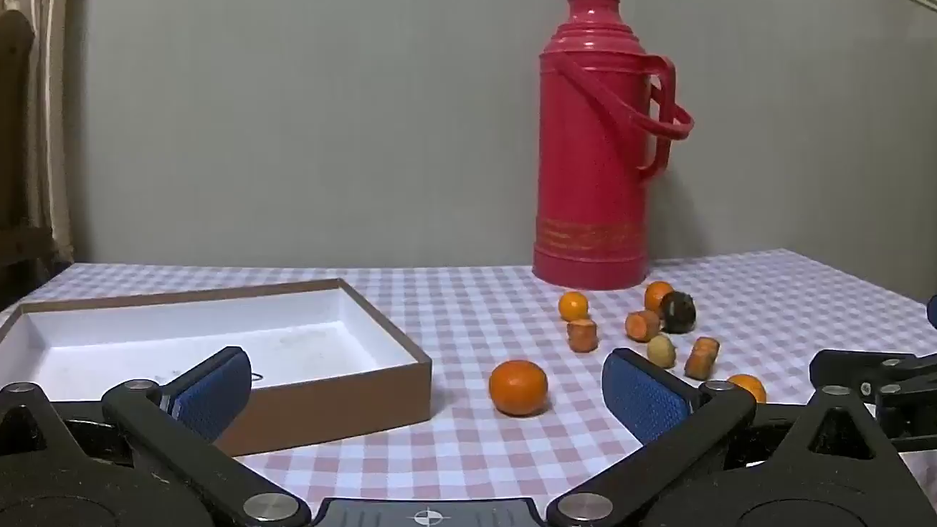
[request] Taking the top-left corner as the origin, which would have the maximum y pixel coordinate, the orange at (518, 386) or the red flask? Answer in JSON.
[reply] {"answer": "the orange"}
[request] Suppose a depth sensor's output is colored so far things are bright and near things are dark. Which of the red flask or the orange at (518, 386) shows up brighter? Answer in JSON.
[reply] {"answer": "the red flask"}
